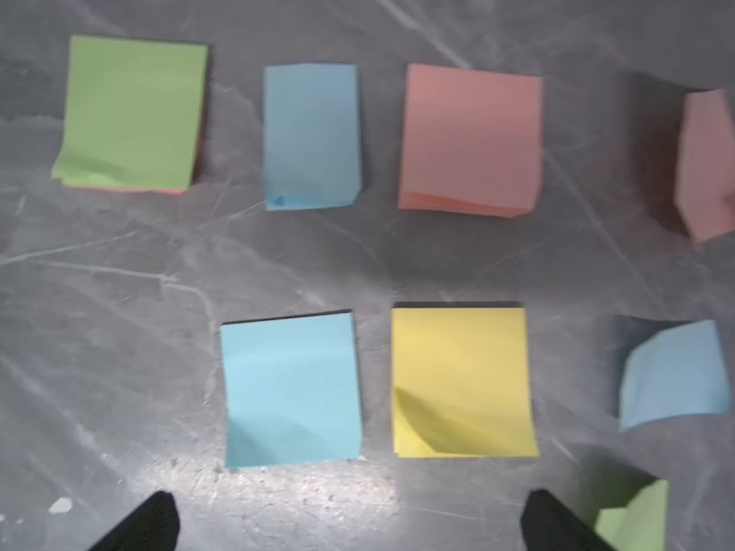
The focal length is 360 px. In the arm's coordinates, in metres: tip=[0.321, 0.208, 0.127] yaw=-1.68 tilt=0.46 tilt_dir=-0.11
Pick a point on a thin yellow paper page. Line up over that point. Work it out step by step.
Thin yellow paper page: pixel (459, 350)
Spot straight below the gripper: (342, 400)
Error right in the image ≈ 0.067 m
Error up in the image ≈ 0.029 m
Image right, in the arm's axes = (cos(yaw), sin(yaw)) = (cos(-1.68), sin(-1.68)) = (-0.109, -0.994)
Image up, in the arm's axes = (-sin(yaw), cos(yaw)) = (0.994, -0.109)
Move = error right · image right + error up · image up = 0.067 · (-0.109, -0.994) + 0.029 · (0.994, -0.109) = (0.022, -0.070) m
New position = tip + move = (0.321, 0.208) + (0.022, -0.070) = (0.343, 0.138) m
Distance to move = √(0.022² + (-0.070)²) = 0.073 m
Already lined up (within 0.02 m)? 0.073 ≥ 0.02, so no
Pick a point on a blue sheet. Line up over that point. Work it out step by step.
Blue sheet: pixel (311, 95)
Spot straight below the gripper: (342, 400)
Error right in the image ≈ -0.019 m
Error up in the image ≈ 0.163 m
Image right, in the arm's axes = (cos(yaw), sin(yaw)) = (cos(-1.68), sin(-1.68)) = (-0.109, -0.994)
Image up, in the arm's axes = (-sin(yaw), cos(yaw)) = (0.994, -0.109)
Move = error right · image right + error up · image up = -0.019 · (-0.109, -0.994) + 0.163 · (0.994, -0.109) = (0.164, 0.001) m
New position = tip + move = (0.321, 0.208) + (0.164, 0.001) = (0.485, 0.209) m
Distance to move = √(0.164² + 0.001²) = 0.164 m
Already lined up (within 0.02 m)? 0.164 ≥ 0.02, so no
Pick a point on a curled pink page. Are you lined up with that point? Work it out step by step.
Curled pink page: pixel (716, 186)
Spot straight below the gripper: (342, 400)
Error right in the image ≈ 0.216 m
Error up in the image ≈ 0.118 m
Image right, in the arm's axes = (cos(yaw), sin(yaw)) = (cos(-1.68), sin(-1.68)) = (-0.109, -0.994)
Image up, in the arm's axes = (-sin(yaw), cos(yaw)) = (0.994, -0.109)
Move = error right · image right + error up · image up = 0.216 · (-0.109, -0.994) + 0.118 · (0.994, -0.109) = (0.094, -0.228) m
New position = tip + move = (0.321, 0.208) + (0.094, -0.228) = (0.415, -0.020) m
Distance to move = √(0.094² + (-0.228)²) = 0.247 m
Lined up (within 0.02 m)? 0.247 ≥ 0.02, so no
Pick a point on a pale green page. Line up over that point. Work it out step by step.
Pale green page: pixel (135, 84)
Spot straight below the gripper: (342, 400)
Error right in the image ≈ -0.118 m
Error up in the image ≈ 0.168 m
Image right, in the arm's axes = (cos(yaw), sin(yaw)) = (cos(-1.68), sin(-1.68)) = (-0.109, -0.994)
Image up, in the arm's axes = (-sin(yaw), cos(yaw)) = (0.994, -0.109)
Move = error right · image right + error up · image up = -0.118 · (-0.109, -0.994) + 0.168 · (0.994, -0.109) = (0.180, 0.099) m
New position = tip + move = (0.321, 0.208) + (0.180, 0.099) = (0.501, 0.307) m
Distance to move = √(0.180² + 0.099²) = 0.205 m
Already lined up (within 0.02 m)? 0.205 ≥ 0.02, so no
